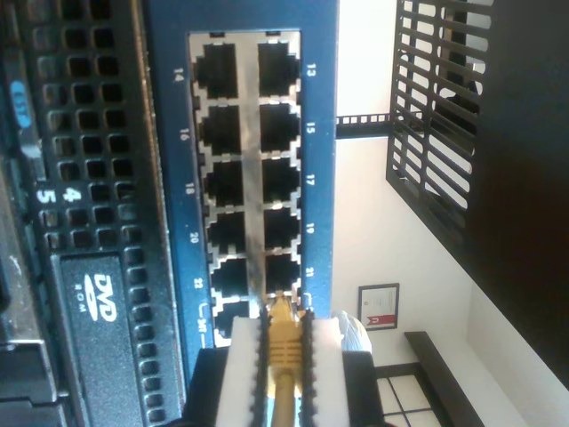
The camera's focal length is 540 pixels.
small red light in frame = 0
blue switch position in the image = (x=170, y=133)
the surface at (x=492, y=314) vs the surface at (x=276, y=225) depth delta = 4.32 meters
